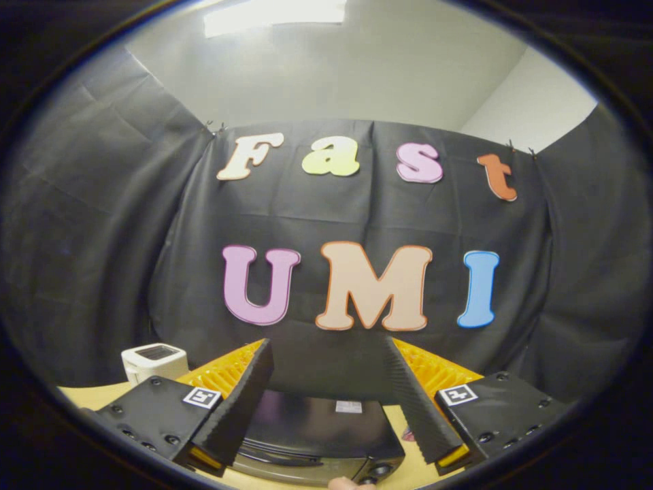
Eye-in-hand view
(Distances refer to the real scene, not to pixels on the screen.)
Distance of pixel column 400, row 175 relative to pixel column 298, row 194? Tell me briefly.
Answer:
Roughly 15.3 inches in a straight line.
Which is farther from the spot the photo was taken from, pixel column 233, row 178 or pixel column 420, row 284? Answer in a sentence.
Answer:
Pixel column 233, row 178 is more distant.
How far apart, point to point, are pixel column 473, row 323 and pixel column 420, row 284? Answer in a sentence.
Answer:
They're about 10.0 inches apart.
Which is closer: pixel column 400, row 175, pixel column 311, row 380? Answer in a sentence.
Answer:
Pretty sure it's pixel column 311, row 380.
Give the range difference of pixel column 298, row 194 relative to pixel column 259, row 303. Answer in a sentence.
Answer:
The gap is 4.1 inches.
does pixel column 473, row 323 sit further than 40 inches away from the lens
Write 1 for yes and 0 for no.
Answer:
0
